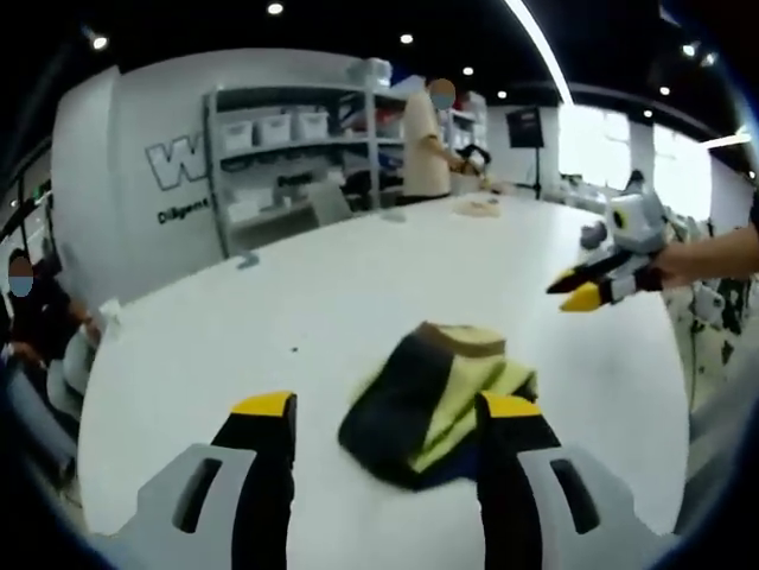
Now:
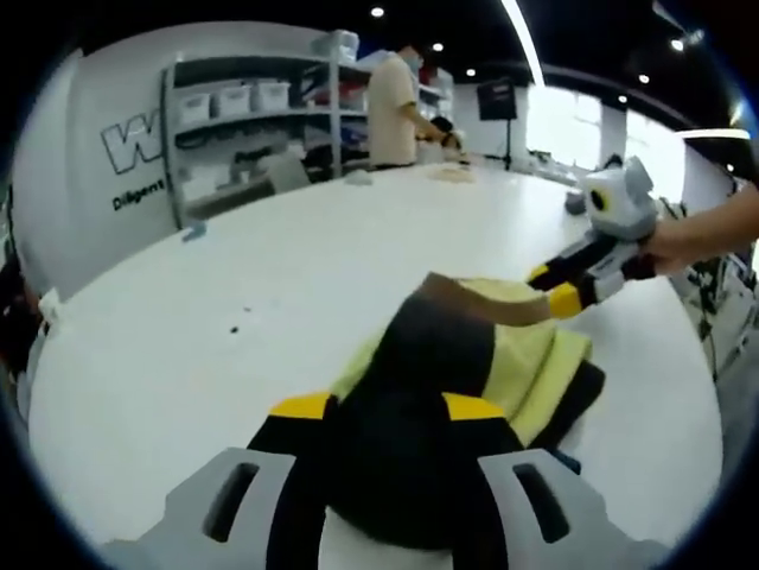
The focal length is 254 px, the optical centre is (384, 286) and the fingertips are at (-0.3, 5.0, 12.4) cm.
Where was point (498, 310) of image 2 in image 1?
[461, 347]
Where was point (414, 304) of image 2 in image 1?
[409, 340]
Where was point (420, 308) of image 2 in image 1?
[413, 343]
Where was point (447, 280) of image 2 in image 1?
[433, 328]
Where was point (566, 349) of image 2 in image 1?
[508, 377]
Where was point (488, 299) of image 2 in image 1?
[455, 341]
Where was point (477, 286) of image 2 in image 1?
[453, 332]
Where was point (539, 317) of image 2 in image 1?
[492, 352]
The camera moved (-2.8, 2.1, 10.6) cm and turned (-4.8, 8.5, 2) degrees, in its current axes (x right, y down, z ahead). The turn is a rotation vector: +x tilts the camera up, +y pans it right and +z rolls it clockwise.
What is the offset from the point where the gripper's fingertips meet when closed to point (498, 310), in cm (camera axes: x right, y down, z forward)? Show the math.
In image 1: (461, 347)
Lens distortion: small
With the camera's turn undone = (461, 347) rotated by (4.8, -8.5, -2) degrees = (422, 321)
Parallax in x = 422 - 498 = -76 px
Pixels from centre = 422 - 384 = 38 px
Depth = (focal length * move right - pixels from centre * move ahead) / parallax = (254 * (-2.8) - 38 * 10.6) / (-76) = (-711.2 - 402.8) / (-76) = -1114 / (-76) = 14.7 cm
Right of the camera ≈ 7.1 cm
Down from the camera ≈ 1.5 cm
From the fingertips = (right, down, depth) - fingertips = (7.1, 1.5, 14.7) - (-0.3, 5.0, 12.4) = (7.4, -3.5, 2.3) cm
Between the fingers? no
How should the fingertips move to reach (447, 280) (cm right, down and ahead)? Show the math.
In image 1: (433, 328)
Lens distortion: small
With the camera's turn undone = (433, 328) rotated by (4.8, -8.5, -2) degrees = (395, 305)
Parallax in x = 395 - 447 = -52 px
Pixels from centre = 395 - 384 = 11 px
Depth = (focal length * move right - pixels from centre * move ahead) / parallax = (254 * (-2.8) - 11 * 10.6) / (-52) = (-711.2 - 116.6) / (-52) = -827.8 / (-52) = 15.9 cm
Right of the camera = (x - centre x) * depth / focal length = (447 - 384) * 15.9 / 254 = 3.9 cm
Down from the camera = (y - centre y) * depth / focal length = (280 - 286) * 15.9 / 254 = -0.4 cm
From the fingertips = (right, down, depth) - fingertips = (3.9, -0.4, 15.9) - (-0.3, 5.0, 12.4) = (4.2, -5.4, 3.5) cm
Between the fingers? no
